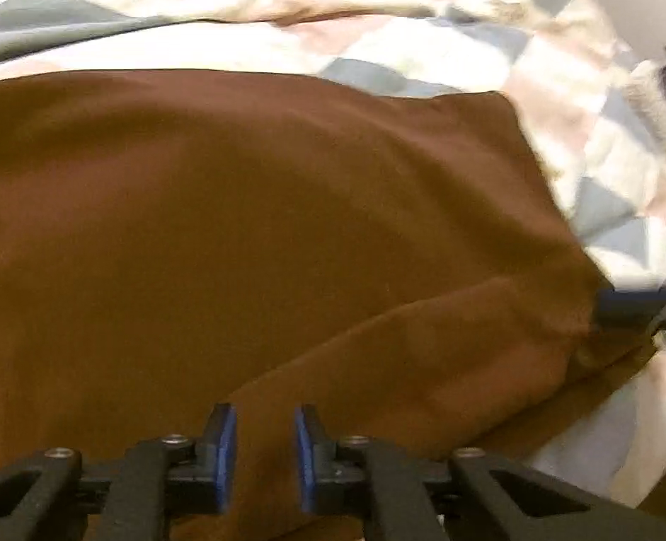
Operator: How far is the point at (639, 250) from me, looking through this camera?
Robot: I'd say 0.472 metres.
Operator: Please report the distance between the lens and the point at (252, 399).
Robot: Roughly 0.203 metres from the viewpoint.
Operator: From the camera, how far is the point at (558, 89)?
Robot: Approximately 0.571 metres.
